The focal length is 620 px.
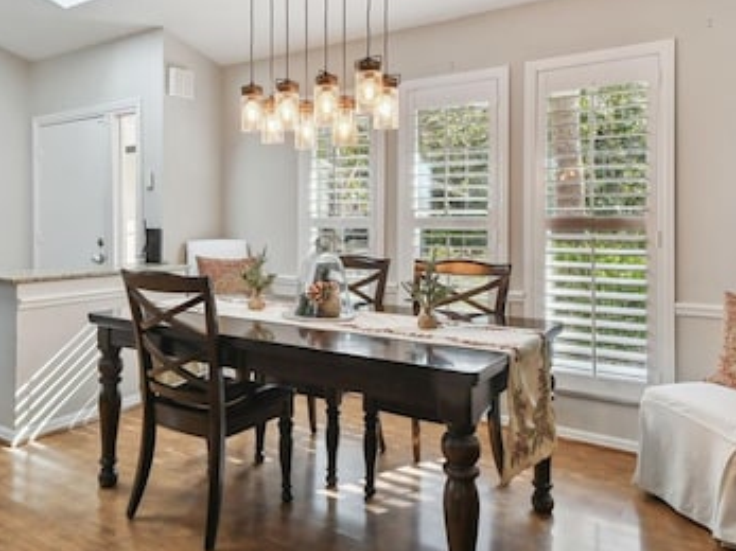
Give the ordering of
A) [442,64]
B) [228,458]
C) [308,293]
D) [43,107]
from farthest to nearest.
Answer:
[43,107], [442,64], [228,458], [308,293]

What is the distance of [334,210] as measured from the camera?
4.42 metres

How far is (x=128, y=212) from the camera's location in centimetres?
482

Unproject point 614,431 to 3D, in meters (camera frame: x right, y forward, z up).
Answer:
(1.33, 3.69, -0.83)

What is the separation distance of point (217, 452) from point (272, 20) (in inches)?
117

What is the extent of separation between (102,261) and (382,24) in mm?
2895

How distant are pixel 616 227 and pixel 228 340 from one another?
89.9 inches

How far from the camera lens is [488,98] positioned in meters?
3.81

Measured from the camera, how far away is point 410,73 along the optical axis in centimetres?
408

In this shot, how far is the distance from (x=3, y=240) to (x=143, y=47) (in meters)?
2.23

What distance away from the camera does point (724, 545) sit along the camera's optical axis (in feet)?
8.64

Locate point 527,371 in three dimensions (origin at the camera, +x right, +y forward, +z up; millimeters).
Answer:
(563, 2377, -338)

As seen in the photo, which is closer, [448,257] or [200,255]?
[448,257]

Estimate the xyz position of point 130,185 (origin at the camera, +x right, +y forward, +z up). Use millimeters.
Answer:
(-1944, 4805, 736)

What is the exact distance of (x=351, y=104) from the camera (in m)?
2.41

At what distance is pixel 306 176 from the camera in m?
4.50

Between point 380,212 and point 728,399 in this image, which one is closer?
point 728,399

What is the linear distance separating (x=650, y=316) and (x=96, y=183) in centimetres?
409

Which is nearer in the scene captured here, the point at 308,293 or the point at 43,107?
the point at 308,293

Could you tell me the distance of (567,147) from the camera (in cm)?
361

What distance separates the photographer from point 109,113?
15.3ft

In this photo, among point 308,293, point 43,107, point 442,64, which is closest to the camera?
point 308,293

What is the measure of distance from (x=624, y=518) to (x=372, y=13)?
309cm
